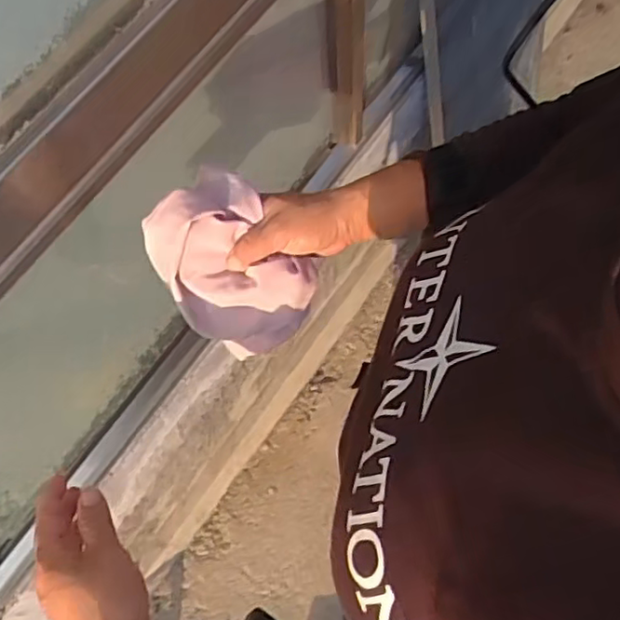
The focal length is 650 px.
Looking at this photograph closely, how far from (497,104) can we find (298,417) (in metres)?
0.864

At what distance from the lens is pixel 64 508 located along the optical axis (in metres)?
0.453

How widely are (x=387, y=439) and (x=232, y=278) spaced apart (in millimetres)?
254

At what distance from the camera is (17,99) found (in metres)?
0.469

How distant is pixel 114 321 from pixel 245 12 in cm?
114.4

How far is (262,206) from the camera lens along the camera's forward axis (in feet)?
1.720

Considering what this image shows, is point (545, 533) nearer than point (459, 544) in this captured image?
Yes

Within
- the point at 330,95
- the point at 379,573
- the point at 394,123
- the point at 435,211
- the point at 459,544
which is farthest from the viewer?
the point at 394,123

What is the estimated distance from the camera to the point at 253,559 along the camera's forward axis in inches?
52.58

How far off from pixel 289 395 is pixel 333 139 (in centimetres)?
63.4

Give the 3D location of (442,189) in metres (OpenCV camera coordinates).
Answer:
(0.104, -0.095, 0.512)

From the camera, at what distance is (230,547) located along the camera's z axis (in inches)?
52.99

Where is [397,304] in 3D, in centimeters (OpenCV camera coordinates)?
(5.0, -0.3, 37.0)

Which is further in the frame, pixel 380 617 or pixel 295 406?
pixel 295 406

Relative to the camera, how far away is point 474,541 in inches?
9.29

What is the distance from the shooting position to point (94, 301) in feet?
5.269

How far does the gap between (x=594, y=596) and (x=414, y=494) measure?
97mm

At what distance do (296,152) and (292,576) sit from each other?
852 millimetres

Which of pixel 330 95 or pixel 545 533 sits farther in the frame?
pixel 330 95

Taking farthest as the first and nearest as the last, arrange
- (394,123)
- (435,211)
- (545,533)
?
(394,123)
(435,211)
(545,533)

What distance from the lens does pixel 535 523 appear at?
0.219 m

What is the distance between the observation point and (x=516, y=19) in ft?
4.544

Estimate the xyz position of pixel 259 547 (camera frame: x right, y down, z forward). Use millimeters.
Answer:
(-104, 489, 1342)
